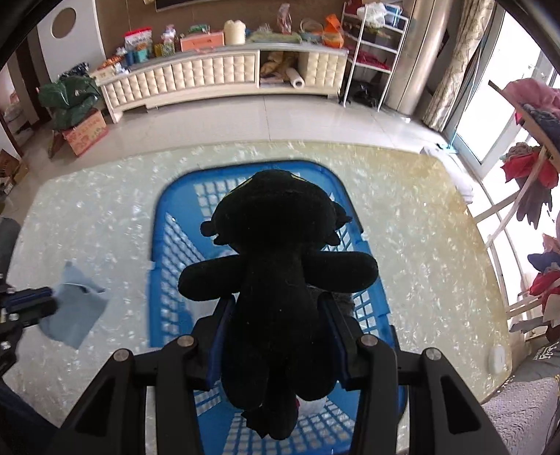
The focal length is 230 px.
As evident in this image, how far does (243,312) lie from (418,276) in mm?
279

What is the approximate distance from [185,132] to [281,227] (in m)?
1.273

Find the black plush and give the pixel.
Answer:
(275, 283)

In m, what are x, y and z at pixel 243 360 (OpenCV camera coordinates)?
(-0.015, 0.052, 0.077)

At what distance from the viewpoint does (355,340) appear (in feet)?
0.244

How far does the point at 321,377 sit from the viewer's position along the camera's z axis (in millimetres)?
75

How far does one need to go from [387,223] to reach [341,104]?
1435mm

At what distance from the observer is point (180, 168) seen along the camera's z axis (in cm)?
34.7

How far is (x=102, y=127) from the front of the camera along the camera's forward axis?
1.082 m

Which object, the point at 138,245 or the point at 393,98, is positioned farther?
the point at 393,98

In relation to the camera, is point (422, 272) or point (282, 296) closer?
point (282, 296)

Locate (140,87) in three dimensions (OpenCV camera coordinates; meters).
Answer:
(-0.924, -0.952, 1.070)

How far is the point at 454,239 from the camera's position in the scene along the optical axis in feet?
1.011

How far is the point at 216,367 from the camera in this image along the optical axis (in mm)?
66

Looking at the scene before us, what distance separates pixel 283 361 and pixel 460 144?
2.042 meters

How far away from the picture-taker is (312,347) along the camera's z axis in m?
0.080

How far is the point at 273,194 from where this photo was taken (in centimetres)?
8.9

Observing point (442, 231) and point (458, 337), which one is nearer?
point (458, 337)
